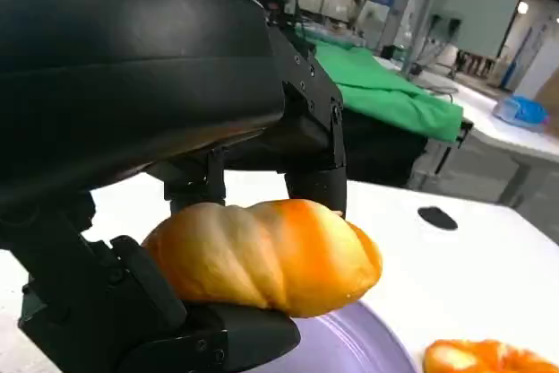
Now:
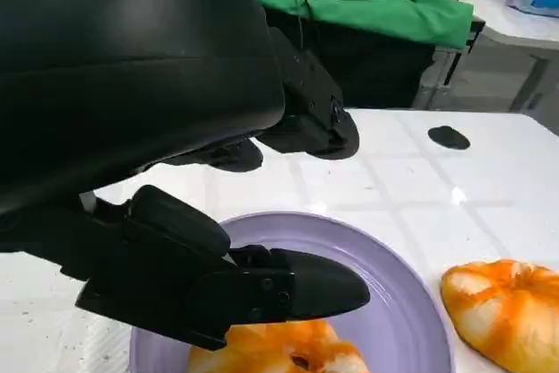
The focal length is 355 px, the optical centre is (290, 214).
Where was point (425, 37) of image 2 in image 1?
[419, 128]
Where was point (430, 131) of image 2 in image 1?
[419, 209]
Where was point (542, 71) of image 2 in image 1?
[524, 175]
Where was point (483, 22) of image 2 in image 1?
[471, 124]
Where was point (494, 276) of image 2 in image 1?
[480, 354]
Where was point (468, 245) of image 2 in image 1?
[452, 322]
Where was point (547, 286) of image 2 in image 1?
[536, 371]
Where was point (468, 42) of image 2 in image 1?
[457, 138]
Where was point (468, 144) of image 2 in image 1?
[455, 226]
